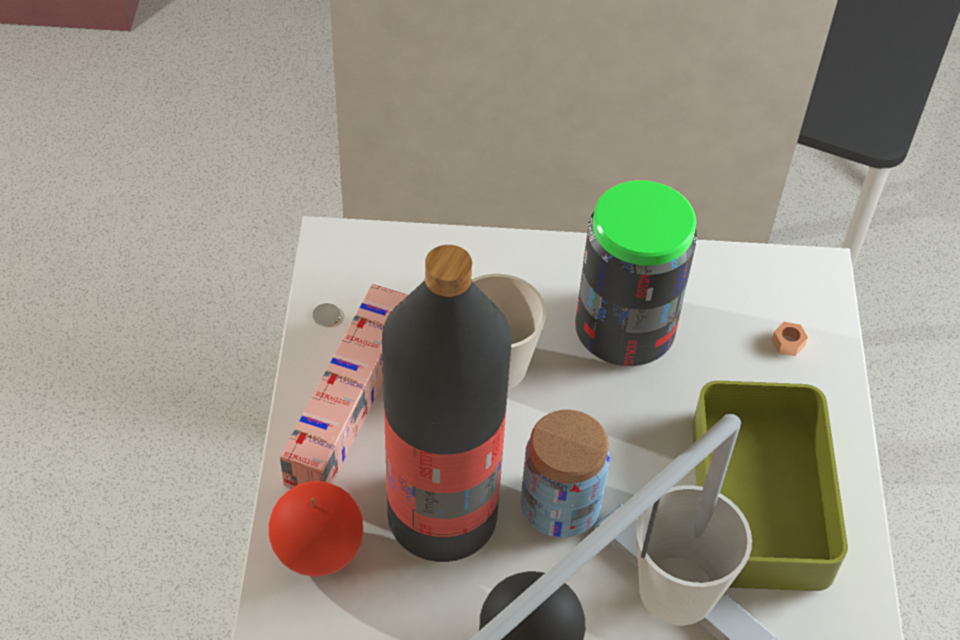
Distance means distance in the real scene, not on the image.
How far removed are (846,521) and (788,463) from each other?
66 millimetres

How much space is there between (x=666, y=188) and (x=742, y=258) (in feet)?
0.608

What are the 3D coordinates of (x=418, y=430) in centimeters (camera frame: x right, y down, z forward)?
(-4.2, 7.6, 100.5)

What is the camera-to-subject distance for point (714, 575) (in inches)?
42.04

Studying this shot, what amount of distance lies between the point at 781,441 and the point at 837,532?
0.361ft

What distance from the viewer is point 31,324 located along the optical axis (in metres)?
2.408

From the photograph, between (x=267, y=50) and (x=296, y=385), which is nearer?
(x=296, y=385)

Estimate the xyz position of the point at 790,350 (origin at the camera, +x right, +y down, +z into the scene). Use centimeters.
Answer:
(27.1, 2.7, 127.4)

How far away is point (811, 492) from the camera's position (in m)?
1.191

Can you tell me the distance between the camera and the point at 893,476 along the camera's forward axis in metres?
2.280

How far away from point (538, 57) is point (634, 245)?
1.656ft

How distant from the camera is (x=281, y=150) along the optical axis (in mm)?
2671

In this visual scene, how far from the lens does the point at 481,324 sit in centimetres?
95.4

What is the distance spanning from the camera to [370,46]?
1.600m

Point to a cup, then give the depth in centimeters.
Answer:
(689,556), 108.2 centimeters

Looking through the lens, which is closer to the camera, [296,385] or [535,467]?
[535,467]

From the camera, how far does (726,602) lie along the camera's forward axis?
1.117 meters

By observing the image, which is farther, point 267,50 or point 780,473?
point 267,50
